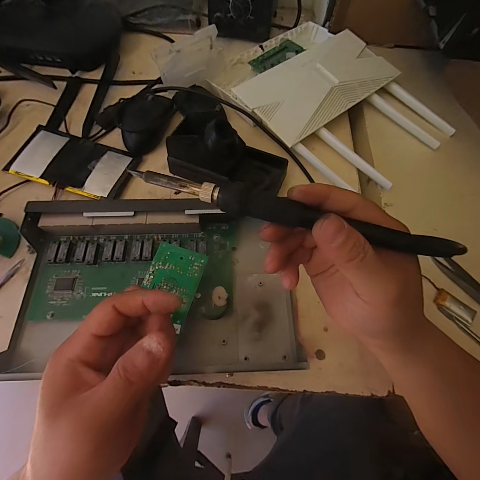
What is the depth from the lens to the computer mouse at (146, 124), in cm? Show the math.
Edges: (161, 95), (131, 154)
Real size across the line of sight ~ 9.4 cm
Size in the image = sqrt((161 - 131)**2 + (154 - 95)**2) = 66 px
Focal length ~ 260 px
Depth = focal length * real size / size in the image = 260 * 9.4 / 66 = 37.0 cm
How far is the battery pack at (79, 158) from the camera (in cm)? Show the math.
Edges: (19, 148), (128, 180)
Real size across the line of sight ~ 15.0 cm
Size in the image = sqrt((128 - 19)**2 + (180 - 148)**2) = 114 px
Depth = focal length * real size / size in the image = 260 * 15.0 / 114 = 34.2 cm
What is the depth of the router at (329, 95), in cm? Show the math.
Edges: (262, 72), (391, 188)
Real size across the line of sight ~ 25.4 cm
Size in the image = sqrt((391 - 262)**2 + (188 - 72)**2) = 173 px
Depth = focal length * real size / size in the image = 260 * 25.4 / 173 = 38.2 cm
